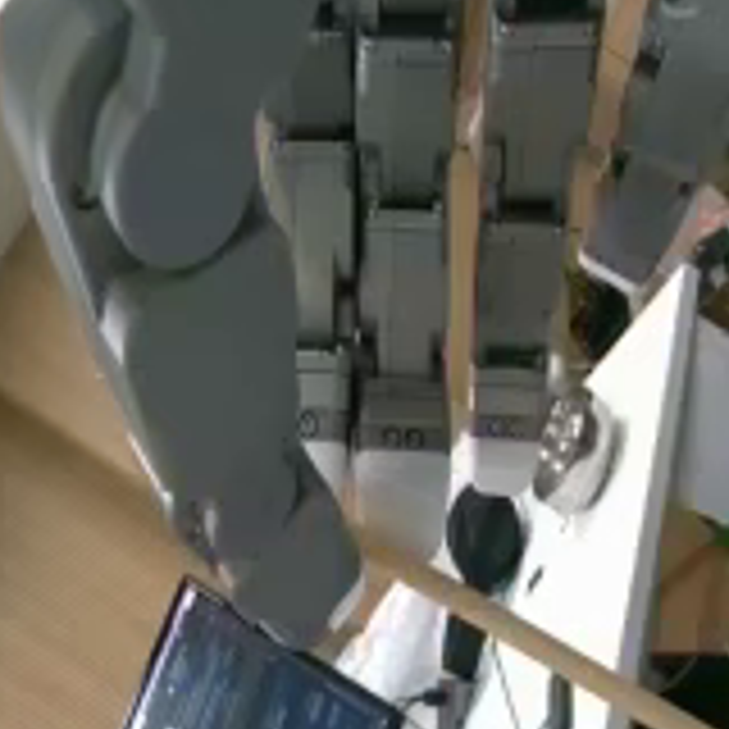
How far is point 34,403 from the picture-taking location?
2476mm

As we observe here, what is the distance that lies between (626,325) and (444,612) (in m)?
2.201

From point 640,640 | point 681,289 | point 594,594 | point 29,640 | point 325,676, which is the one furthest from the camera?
point 29,640

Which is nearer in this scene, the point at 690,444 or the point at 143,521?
the point at 690,444

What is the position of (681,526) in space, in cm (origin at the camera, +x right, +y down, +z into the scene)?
(94.4, 36.4, 182.3)

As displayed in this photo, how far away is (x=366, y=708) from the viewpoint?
0.785m

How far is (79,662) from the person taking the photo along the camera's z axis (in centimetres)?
234.8

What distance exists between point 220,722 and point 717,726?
24.47 inches

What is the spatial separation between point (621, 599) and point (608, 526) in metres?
0.089

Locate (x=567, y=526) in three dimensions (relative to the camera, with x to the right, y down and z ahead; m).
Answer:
(0.235, 0.142, 0.715)

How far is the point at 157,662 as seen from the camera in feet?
2.681

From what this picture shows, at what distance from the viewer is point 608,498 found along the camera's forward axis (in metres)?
0.632

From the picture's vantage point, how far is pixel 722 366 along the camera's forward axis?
636 millimetres

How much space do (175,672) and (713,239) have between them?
5.890ft

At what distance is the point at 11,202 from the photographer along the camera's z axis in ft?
8.430

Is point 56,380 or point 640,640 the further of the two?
point 56,380

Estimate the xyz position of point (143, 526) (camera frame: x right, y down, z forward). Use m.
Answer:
(-0.905, 0.501, 2.553)

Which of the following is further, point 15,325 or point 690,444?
point 15,325

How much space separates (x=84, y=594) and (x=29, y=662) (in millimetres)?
256

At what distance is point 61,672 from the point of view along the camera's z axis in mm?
2330

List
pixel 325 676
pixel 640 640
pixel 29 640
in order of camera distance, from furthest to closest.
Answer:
1. pixel 29 640
2. pixel 325 676
3. pixel 640 640

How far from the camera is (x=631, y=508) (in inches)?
22.68

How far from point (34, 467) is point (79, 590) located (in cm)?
43.9
